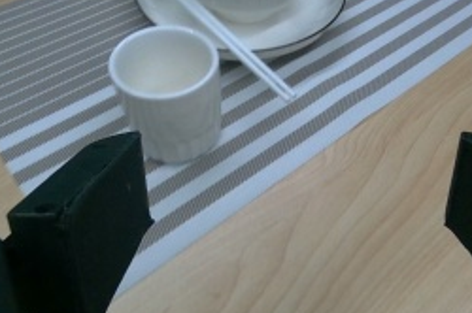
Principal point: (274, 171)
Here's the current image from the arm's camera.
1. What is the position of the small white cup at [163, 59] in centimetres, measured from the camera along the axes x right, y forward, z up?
-7.5, 27.6, 7.6
